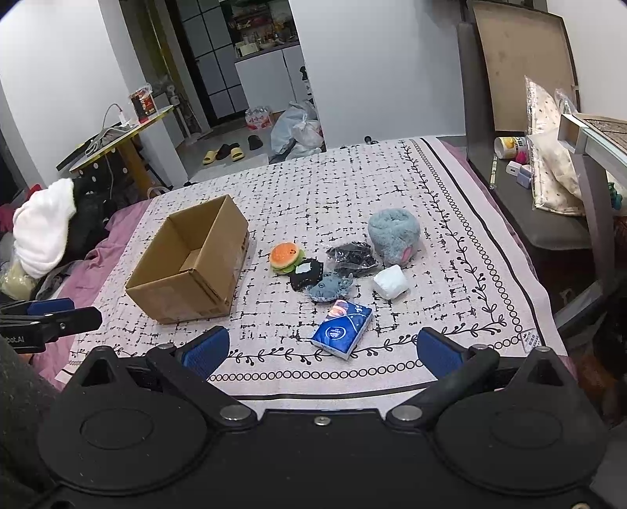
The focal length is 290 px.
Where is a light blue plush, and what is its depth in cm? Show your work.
Position in the image: (392, 228)
Endpoints: (368, 234), (418, 238)
Size in the image = √((418 - 368)² + (238 - 234)²) = 50 px
Real size ≈ 7.3 cm
Depth = focal length × real size / size in the image = 290 × 7.3 / 50 = 42.3 cm
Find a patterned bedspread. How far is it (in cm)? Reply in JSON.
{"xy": [475, 289], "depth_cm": 35.0}
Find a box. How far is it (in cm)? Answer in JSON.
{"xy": [186, 276], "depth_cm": 34.4}
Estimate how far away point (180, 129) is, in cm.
281.6
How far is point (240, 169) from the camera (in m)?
1.904
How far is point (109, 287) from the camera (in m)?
0.573
